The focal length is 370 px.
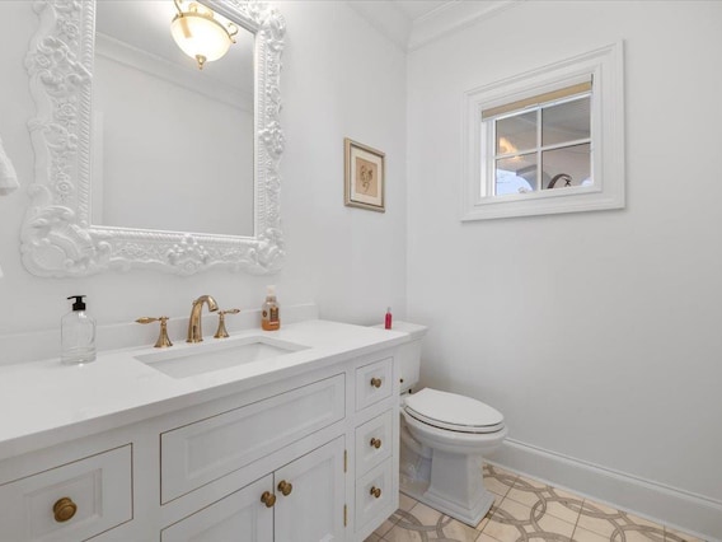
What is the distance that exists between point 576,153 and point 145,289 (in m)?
2.08

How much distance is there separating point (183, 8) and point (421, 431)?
6.41 ft

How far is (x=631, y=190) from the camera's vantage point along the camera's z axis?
1717 mm

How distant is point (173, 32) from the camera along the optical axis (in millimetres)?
1295

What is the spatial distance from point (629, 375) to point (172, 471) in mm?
1913

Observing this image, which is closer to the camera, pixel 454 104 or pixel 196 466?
pixel 196 466

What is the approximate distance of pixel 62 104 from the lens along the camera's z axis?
104 cm

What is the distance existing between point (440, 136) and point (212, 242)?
1.58 meters

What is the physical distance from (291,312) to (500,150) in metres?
1.54

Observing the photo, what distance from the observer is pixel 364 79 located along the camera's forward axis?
2.12m

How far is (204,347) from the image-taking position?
1.23 m

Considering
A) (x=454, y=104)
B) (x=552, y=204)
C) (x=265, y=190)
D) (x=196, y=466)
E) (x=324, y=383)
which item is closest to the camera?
(x=196, y=466)

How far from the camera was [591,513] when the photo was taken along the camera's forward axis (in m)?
1.71

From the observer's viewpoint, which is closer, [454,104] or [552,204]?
[552,204]

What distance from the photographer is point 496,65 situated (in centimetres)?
209

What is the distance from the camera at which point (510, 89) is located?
6.68ft

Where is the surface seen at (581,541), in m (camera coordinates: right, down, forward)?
(0.90, 1.11, 1.52)

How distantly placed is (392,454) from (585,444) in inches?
42.4

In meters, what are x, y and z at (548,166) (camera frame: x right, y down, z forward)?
(1.01, -0.57, 2.01)

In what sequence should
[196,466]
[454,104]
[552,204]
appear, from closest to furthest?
1. [196,466]
2. [552,204]
3. [454,104]

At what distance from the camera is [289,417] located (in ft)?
3.31

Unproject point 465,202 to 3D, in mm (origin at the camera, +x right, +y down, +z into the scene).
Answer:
(620, -403, 2192)

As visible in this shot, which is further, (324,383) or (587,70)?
(587,70)
